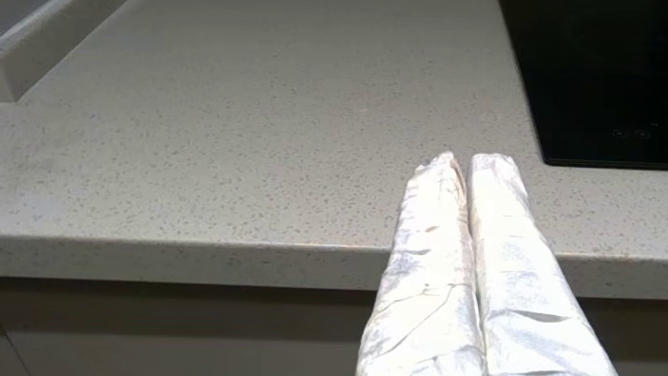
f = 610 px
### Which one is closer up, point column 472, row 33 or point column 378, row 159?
Pretty sure it's point column 378, row 159.

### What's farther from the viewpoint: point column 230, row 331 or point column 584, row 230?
Point column 230, row 331 is deeper.

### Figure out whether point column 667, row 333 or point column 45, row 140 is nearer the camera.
It's point column 667, row 333.

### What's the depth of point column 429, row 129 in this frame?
51.2 centimeters.

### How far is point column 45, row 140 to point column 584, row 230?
Roughly 42.1 centimeters.

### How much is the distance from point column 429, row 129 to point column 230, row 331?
Straight line: 22.9 centimeters.

